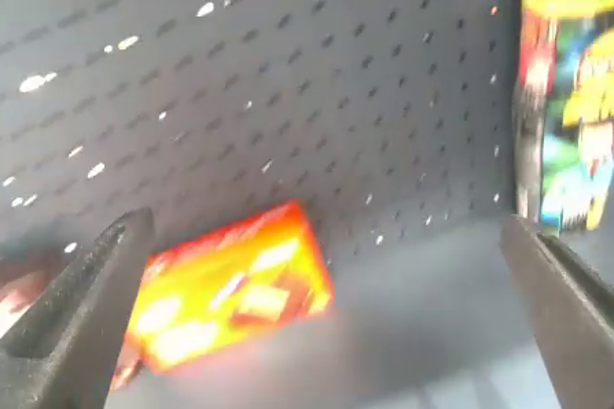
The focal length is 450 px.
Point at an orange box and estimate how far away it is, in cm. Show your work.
Location: (241, 280)
Edge pixels: (203, 237), (242, 339)
Span in the image = √((242 − 203)² + (339 − 237)²) = 109 px
Real span ≈ 8.9 cm
Depth = focal length × real span / span in the image = 450 × 8.9 / 109 = 36.7 cm
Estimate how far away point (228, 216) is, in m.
0.343
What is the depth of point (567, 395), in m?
0.091
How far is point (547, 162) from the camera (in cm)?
34.1
